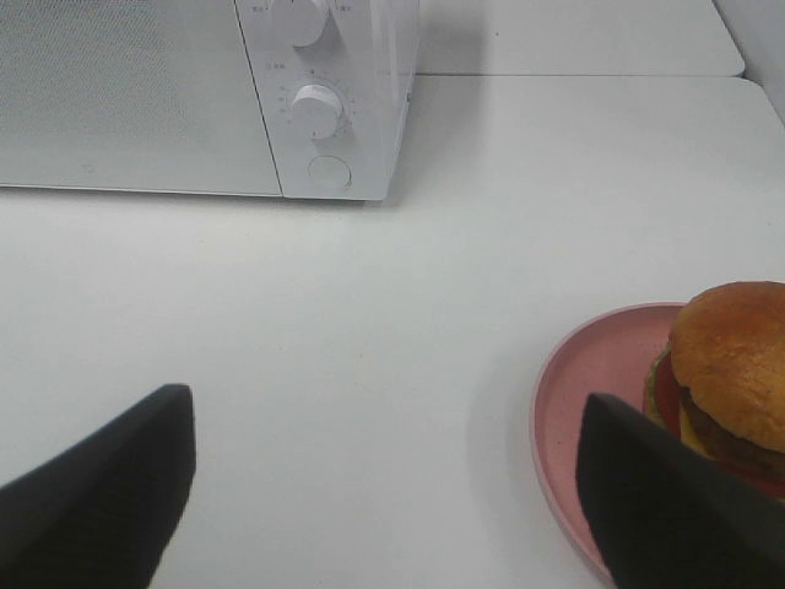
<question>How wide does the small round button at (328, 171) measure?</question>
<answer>0.034 m</answer>
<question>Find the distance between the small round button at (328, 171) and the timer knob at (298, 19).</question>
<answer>0.137 m</answer>
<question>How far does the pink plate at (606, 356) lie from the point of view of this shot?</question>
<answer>0.396 m</answer>
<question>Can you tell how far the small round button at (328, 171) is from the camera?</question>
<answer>0.512 m</answer>
